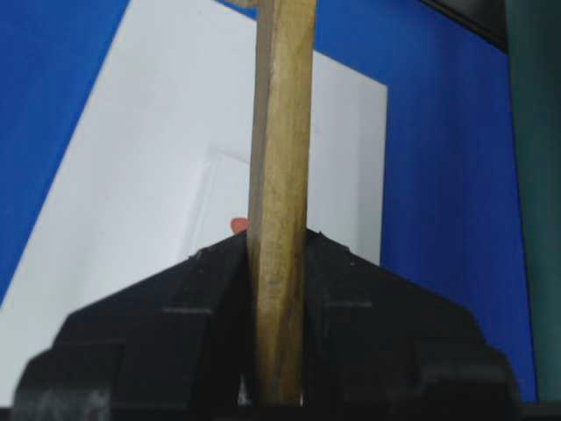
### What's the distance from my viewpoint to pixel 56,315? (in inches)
11.8 in

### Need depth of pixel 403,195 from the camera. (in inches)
17.7 in

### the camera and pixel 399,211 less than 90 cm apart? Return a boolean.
true

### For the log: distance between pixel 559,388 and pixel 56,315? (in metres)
0.336 m

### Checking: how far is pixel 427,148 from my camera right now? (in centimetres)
48.4 cm

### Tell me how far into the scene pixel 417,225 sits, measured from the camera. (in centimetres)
44.1 cm

